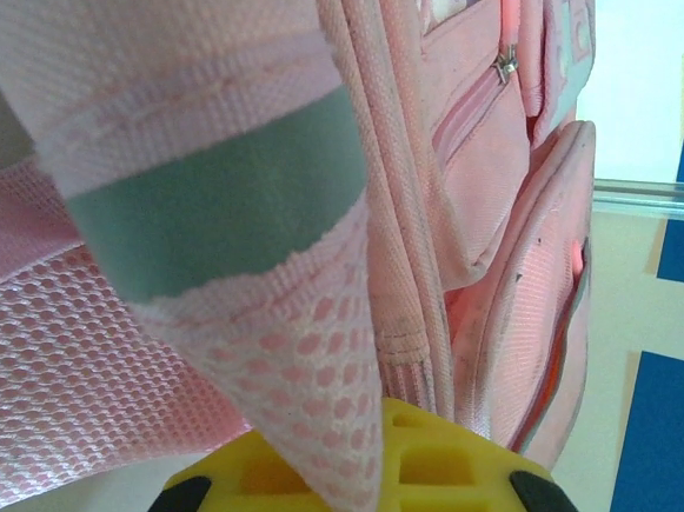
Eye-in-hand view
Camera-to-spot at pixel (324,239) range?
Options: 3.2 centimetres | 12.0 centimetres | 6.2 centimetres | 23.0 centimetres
6.2 centimetres
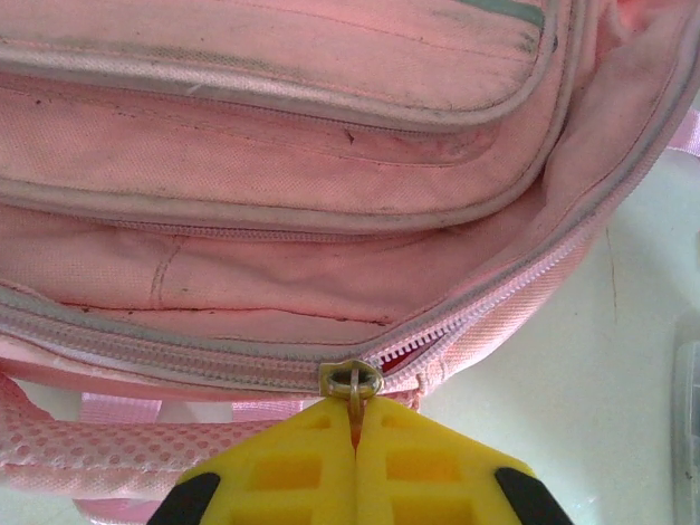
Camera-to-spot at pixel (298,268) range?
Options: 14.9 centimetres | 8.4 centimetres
14.9 centimetres
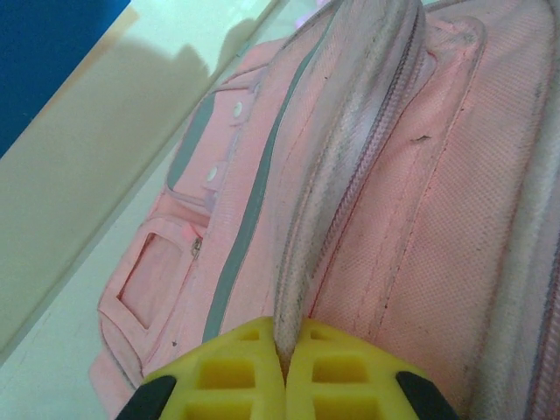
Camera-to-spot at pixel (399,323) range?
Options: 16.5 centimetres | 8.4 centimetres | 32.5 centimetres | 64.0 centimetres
8.4 centimetres
